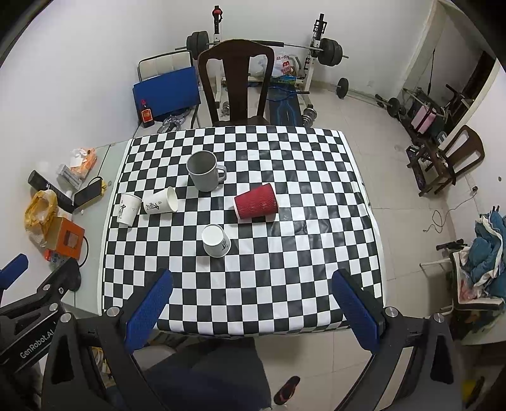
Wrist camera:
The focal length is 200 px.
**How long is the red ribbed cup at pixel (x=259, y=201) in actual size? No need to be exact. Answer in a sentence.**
The longest side of the red ribbed cup at pixel (x=259, y=201) is approximately 108 mm.

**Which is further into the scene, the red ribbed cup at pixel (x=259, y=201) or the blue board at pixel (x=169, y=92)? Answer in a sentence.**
In terms of distance to the camera, between the red ribbed cup at pixel (x=259, y=201) and the blue board at pixel (x=169, y=92) the larger belongs to the blue board.

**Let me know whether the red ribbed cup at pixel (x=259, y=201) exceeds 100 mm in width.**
no

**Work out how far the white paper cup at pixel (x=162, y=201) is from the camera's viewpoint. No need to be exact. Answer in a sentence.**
Measured from the camera, the white paper cup at pixel (x=162, y=201) is 504 mm away.

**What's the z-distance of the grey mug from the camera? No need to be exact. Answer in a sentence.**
The z-distance from the camera to the grey mug is 552 mm.

